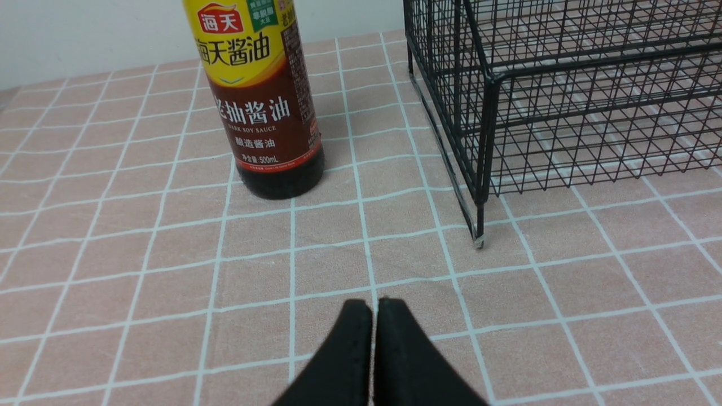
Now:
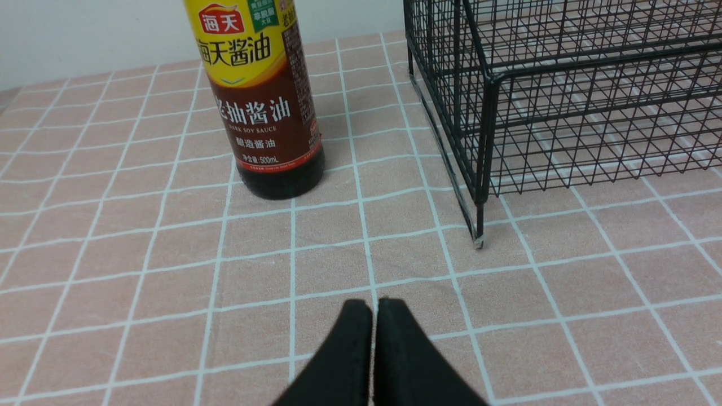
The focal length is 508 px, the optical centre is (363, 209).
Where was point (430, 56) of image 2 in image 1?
[430, 55]
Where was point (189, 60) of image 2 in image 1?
[188, 60]
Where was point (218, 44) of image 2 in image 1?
[217, 43]
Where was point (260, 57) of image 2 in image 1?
[260, 57]
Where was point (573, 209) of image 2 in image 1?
[574, 209]
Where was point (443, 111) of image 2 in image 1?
[443, 110]
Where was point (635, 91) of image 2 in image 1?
[636, 91]
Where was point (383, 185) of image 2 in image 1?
[383, 185]
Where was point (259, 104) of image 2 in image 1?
[259, 103]
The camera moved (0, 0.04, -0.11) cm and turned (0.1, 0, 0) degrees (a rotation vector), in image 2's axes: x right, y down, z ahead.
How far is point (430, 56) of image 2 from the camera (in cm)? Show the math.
In image 1: (430, 55)
Lens distortion: small
Without the rotation = (430, 55) rotated by (-0.1, 0, 0) degrees = (430, 56)
Disparity in x = 430 - 430 = 0 px, too small to triangulate
Estimated depth ≈ 39.4 cm
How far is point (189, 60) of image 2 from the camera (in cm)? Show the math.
In image 1: (188, 60)
Lens distortion: small
Without the rotation = (188, 60) rotated by (-0.1, 0, 0) degrees = (188, 61)
Disparity in x = 188 - 189 = -1 px, too small to triangulate
Estimated depth ≈ 56.2 cm
